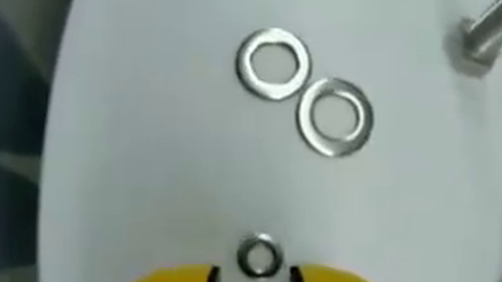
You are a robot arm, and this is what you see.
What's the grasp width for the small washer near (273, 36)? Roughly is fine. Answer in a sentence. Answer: A gripper closing on the small washer near (273, 36) needs an opening of about 3 cm.
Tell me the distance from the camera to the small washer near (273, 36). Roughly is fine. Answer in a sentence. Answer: The estimated depth of the small washer near (273, 36) from the camera is 16 cm.
